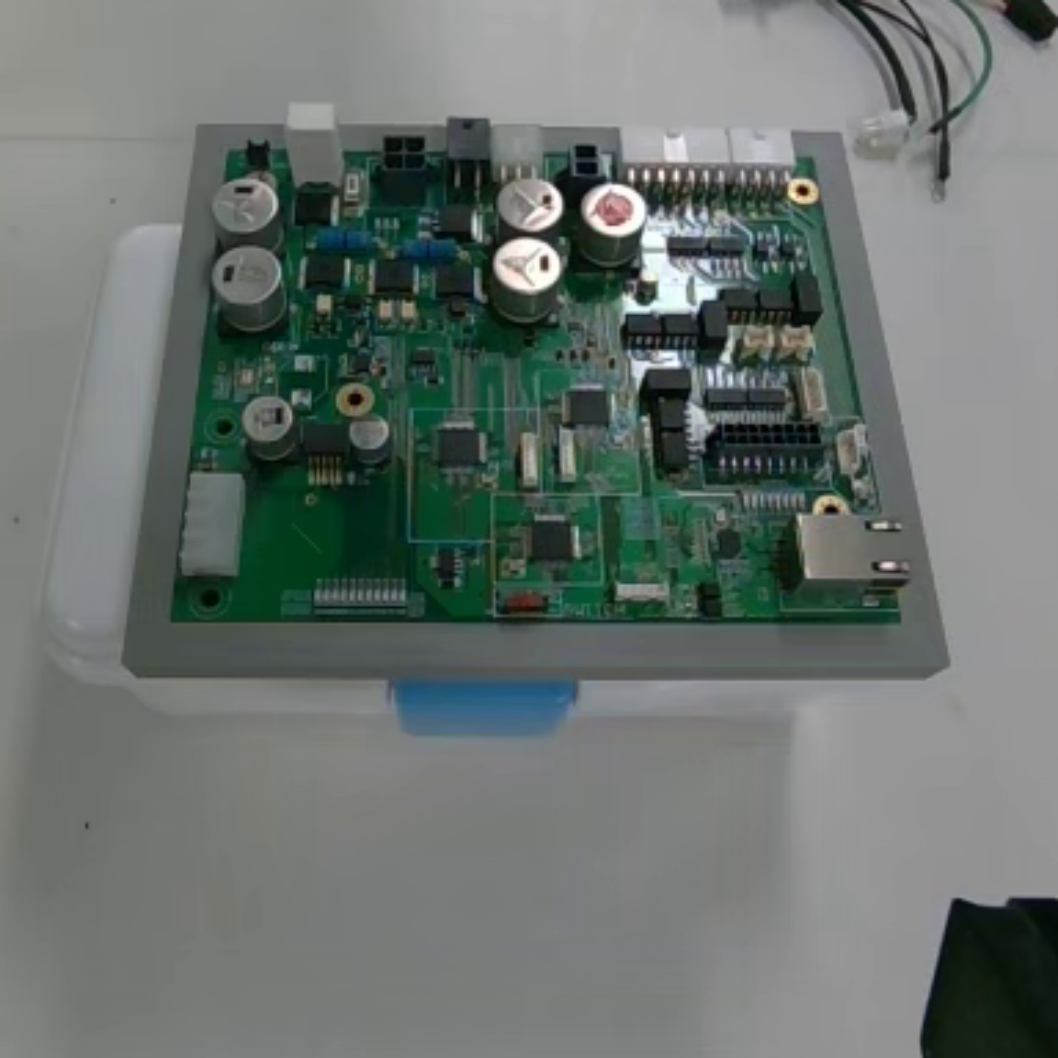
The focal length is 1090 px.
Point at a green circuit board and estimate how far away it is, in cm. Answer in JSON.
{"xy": [563, 467], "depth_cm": 26.8}
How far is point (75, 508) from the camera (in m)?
0.301
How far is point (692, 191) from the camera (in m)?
0.309
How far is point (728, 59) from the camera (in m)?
0.539
